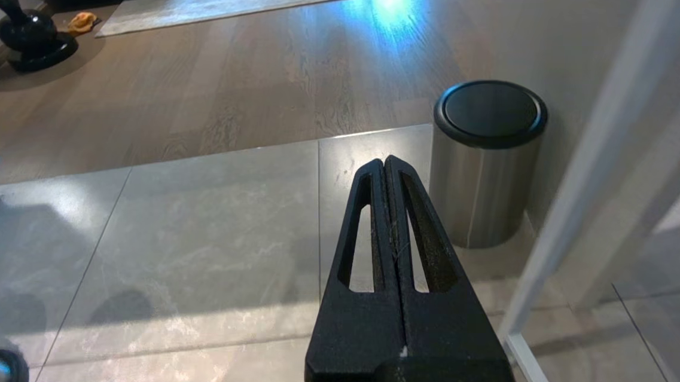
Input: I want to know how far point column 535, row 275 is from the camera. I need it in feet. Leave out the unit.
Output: 1.4
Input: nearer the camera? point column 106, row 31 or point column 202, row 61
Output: point column 202, row 61
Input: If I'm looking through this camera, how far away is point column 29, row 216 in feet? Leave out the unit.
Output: 3.6
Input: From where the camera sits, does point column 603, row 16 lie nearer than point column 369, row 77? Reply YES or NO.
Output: YES
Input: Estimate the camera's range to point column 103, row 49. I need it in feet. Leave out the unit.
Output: 5.6
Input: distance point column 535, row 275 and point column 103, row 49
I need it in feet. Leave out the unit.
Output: 6.4
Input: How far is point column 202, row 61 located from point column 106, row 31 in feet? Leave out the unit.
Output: 2.1
